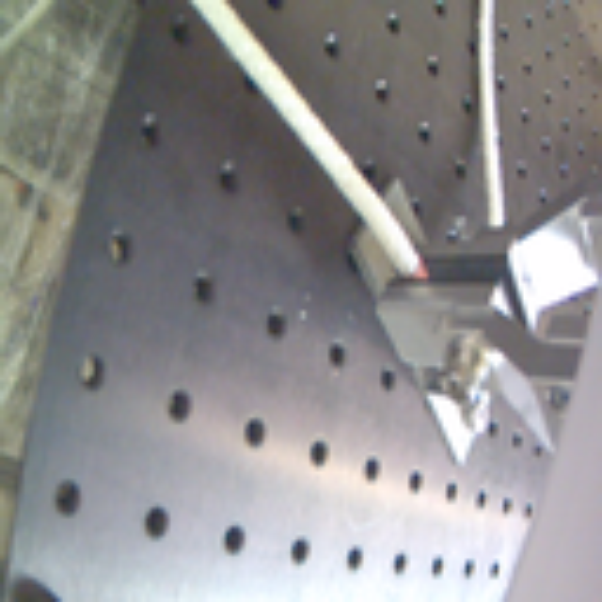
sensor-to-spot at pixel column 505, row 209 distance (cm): 22.3
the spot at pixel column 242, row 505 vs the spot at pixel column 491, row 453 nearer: spot at pixel column 242, row 505
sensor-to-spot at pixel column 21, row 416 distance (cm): 11.4
